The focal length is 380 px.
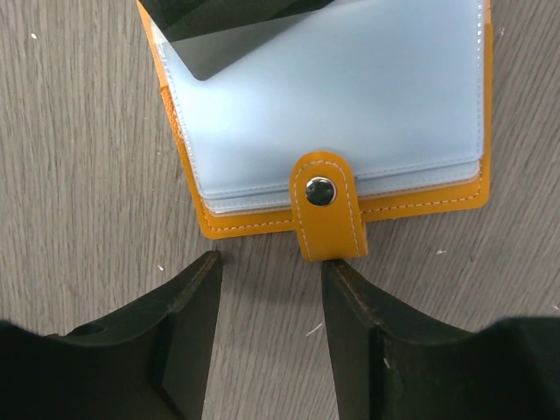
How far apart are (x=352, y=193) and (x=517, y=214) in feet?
0.223

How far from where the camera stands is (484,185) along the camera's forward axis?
0.417ft

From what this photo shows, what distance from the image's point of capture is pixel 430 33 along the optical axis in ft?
0.354

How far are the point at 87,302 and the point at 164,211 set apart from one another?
0.197 ft

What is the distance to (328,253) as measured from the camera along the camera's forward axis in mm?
128

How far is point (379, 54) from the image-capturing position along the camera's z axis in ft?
0.361

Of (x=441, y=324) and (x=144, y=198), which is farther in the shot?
(x=144, y=198)

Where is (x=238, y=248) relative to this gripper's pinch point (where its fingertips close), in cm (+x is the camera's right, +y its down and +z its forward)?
(-1.2, -0.4, 0.1)

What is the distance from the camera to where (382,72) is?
4.41 inches

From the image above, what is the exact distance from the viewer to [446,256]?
0.147 meters

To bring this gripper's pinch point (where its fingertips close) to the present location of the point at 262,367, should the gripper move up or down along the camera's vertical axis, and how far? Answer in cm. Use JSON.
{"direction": "down", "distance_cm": 5.2}

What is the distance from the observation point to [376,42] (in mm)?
109

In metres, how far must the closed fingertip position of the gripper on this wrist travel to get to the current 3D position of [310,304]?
0.027

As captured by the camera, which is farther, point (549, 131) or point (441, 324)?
point (549, 131)

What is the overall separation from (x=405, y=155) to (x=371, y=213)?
0.076 ft

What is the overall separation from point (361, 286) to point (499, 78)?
8.1 centimetres

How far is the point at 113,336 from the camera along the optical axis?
67mm

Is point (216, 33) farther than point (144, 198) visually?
No

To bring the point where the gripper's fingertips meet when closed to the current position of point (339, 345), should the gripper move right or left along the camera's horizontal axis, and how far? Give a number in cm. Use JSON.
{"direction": "right", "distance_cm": 2.1}

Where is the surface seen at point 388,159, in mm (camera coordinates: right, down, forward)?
(35, -16, 122)

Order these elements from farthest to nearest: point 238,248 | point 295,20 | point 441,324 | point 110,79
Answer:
point 238,248 → point 110,79 → point 295,20 → point 441,324

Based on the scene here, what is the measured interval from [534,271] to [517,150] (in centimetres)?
5.1

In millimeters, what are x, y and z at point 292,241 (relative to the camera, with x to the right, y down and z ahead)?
(5, 12, 148)

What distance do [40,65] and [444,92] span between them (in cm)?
13.2

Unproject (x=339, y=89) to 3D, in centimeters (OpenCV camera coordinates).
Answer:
(1.8, -3.6, 11.4)

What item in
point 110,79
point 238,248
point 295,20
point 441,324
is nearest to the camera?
point 441,324

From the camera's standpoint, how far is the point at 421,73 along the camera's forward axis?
11.2 cm
